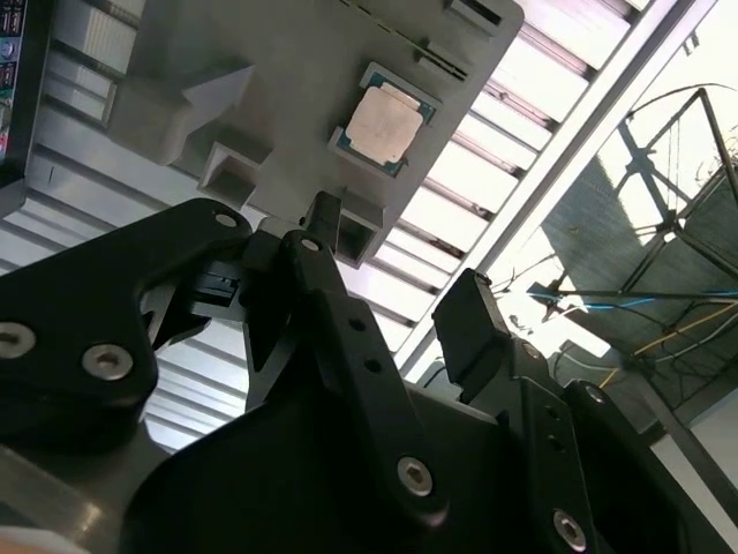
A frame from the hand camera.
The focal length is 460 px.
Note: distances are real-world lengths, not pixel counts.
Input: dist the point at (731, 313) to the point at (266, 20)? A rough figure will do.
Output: 1.60 m.
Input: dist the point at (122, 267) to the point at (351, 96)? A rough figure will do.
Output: 0.27 m.
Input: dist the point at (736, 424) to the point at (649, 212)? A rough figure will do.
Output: 0.56 m.
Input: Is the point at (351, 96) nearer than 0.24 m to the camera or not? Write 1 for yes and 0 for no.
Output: 0
